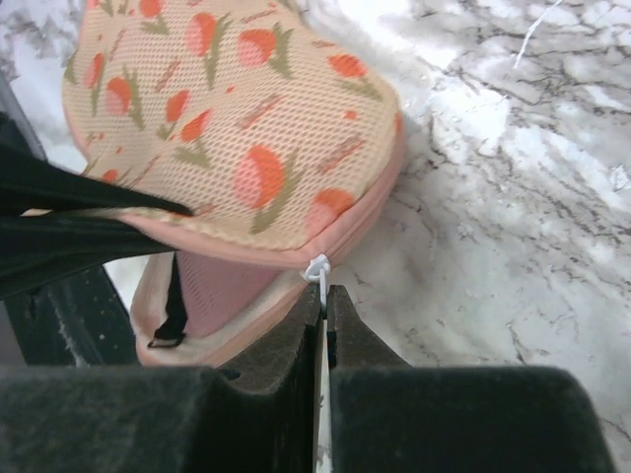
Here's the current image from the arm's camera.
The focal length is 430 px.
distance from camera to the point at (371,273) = 0.228 meters
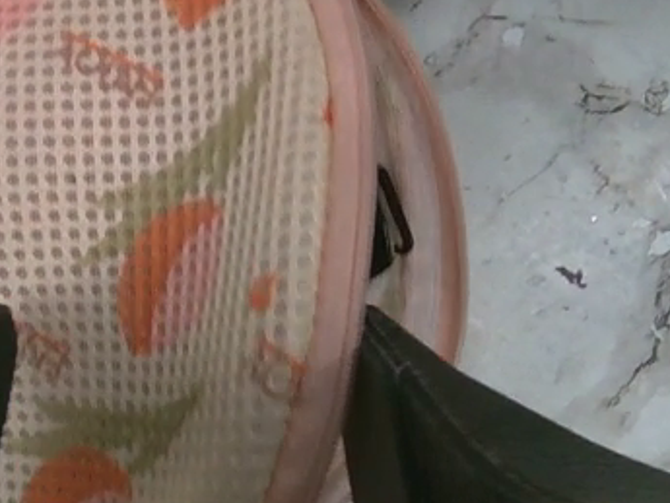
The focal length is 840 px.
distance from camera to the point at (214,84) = 0.145 meters
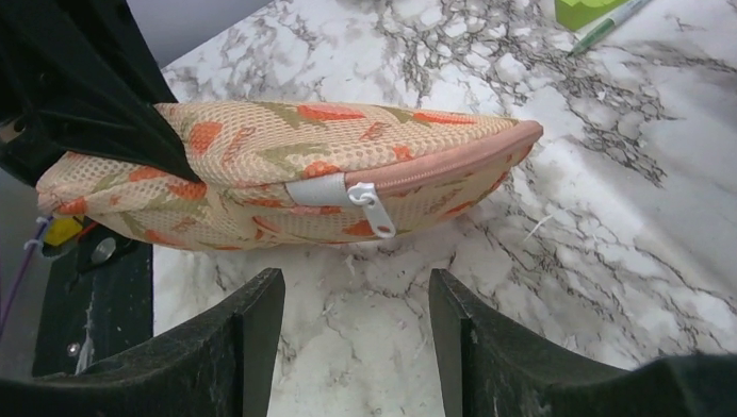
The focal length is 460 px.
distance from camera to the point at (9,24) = 0.191 meters
